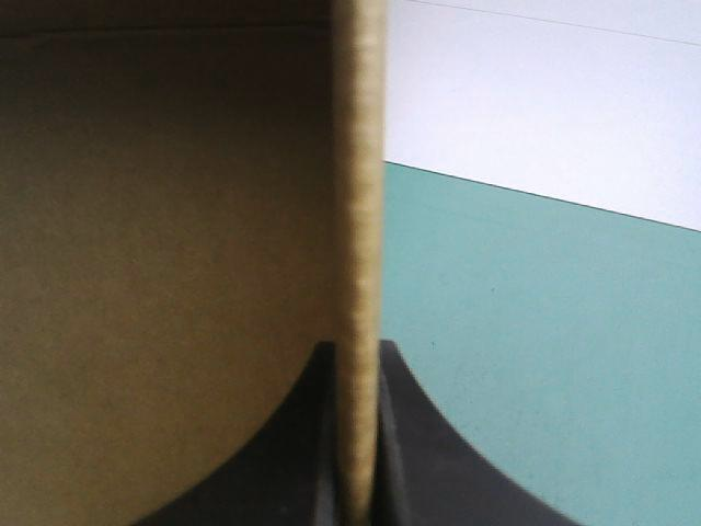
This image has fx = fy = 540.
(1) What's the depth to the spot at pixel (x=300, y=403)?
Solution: 90 mm
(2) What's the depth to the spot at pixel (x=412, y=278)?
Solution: 571 mm
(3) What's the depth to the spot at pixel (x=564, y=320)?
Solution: 544 mm
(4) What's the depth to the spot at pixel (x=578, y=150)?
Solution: 628 mm
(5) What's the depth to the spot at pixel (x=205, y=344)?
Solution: 176 mm
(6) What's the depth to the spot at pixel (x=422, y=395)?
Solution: 95 mm
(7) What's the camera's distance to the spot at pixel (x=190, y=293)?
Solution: 174 mm
